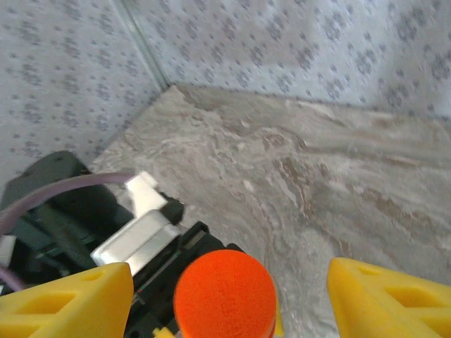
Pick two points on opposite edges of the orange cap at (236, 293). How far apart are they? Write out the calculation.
Real span ≈ 4.7 cm
Opposite edges: (175, 293), (275, 293)
Span in the image = 275 - 175 = 100 px
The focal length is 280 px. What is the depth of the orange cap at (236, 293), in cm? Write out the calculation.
Depth = focal length * real span / span in the image = 280 * 4.7 / 100 = 13.2 cm
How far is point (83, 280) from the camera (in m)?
0.077
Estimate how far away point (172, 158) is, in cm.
63.5
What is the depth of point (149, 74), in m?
0.865
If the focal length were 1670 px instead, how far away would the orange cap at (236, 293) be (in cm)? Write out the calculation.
Depth = focal length * real span / span in the image = 1670 * 4.7 / 100 = 78.5 cm
